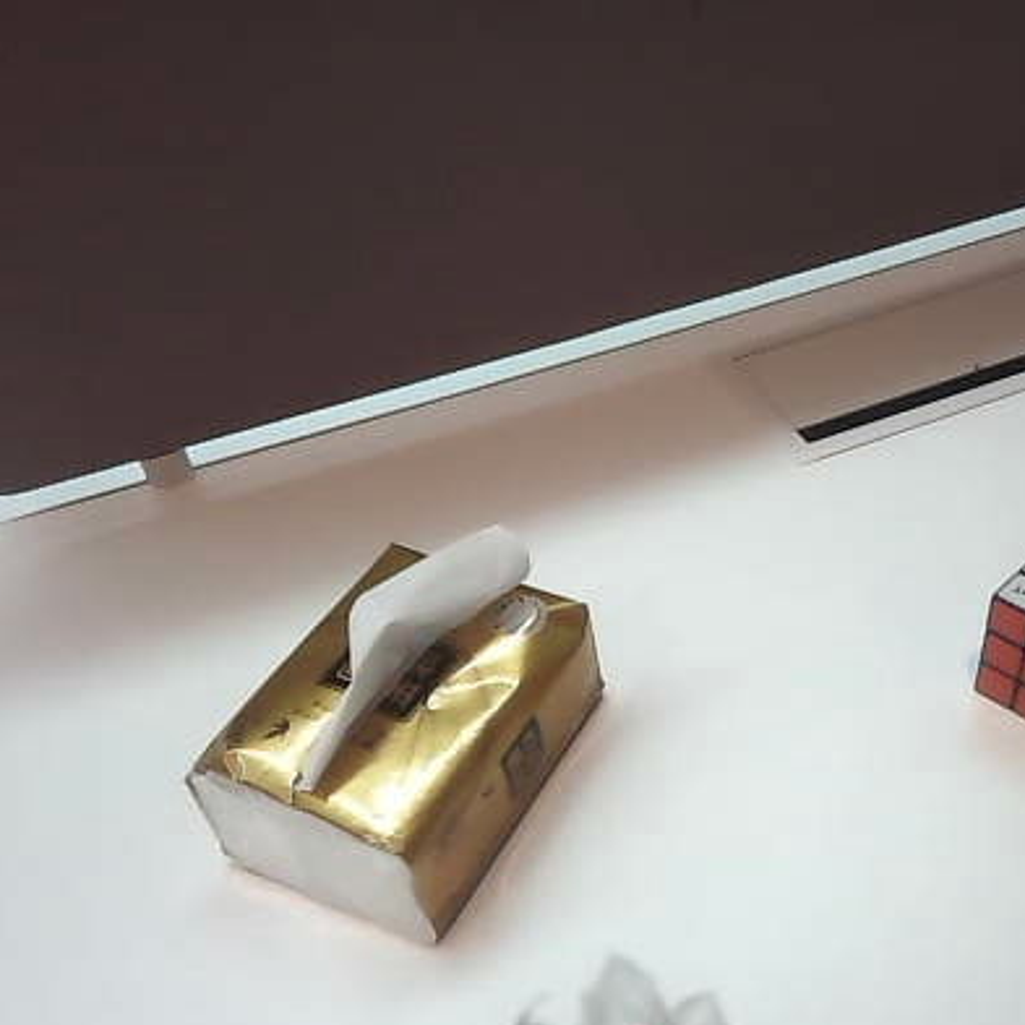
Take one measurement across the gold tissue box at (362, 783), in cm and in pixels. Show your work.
Actual size ≈ 12.1 cm
Edge pixels: (295, 887), (470, 618)
Apparent size = sqrt((470 - 295)^2 + (887 - 618)^2) = 321 px
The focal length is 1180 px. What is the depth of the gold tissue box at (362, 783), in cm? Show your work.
Depth = focal length * actual size / apparent size = 1180 * 12.1 / 321 = 44.5 cm
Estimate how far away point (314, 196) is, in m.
0.56
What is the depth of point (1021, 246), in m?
0.78
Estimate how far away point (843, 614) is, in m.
0.55
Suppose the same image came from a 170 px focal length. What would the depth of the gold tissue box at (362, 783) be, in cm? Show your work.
Depth = focal length * actual size / apparent size = 170 * 12.1 / 321 = 6.4 cm
